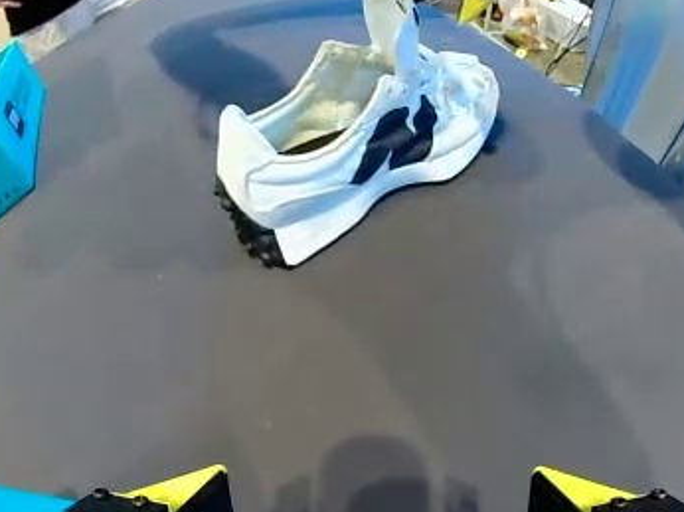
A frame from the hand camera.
- What distance is the counter at (x=406, y=346) from the camera at? Report lengths in centimetres. Use a full sentence.
- The counter at (x=406, y=346) is at a depth of 28.1 cm.
- Give me the direct distance from the spot at (x=572, y=0) to the counter at (x=406, y=346). Report lengths in centimetres. Use a full sentence.
- Between the spot at (x=572, y=0) and the counter at (x=406, y=346), the distance is 254.7 cm.
- What's the distance to the spot at (x=210, y=176) from the camera position? Report lengths in centimetres. Use a full sentence.
- The depth at the spot at (x=210, y=176) is 39.8 cm.
- Find the distance between the spot at (x=206, y=269) and the camera. Report lengths in centimetres. Use a full sentence.
- The z-distance from the camera to the spot at (x=206, y=269) is 33.5 cm.
- Range to the spot at (x=572, y=0)? Report lengths in centimetres. Use a full sentence.
- The spot at (x=572, y=0) lies at roughly 183.1 cm from the camera.
- What depth would a depth sensor at the camera report for the spot at (x=232, y=412)? Report lengths in centimetres. Use a full sentence.
- From the lens, the spot at (x=232, y=412) is about 26.6 cm away.
- Report the depth value at the spot at (x=327, y=76). Report lengths in centimetres. Use a full sentence.
- The spot at (x=327, y=76) has a depth from the camera of 30.8 cm.
- Could you work out the distance between the spot at (x=210, y=176) and the spot at (x=206, y=269)? Report lengths in centimetres. Use a full sentence.
- The real-world distance between the spot at (x=210, y=176) and the spot at (x=206, y=269) is approximately 11.1 cm.
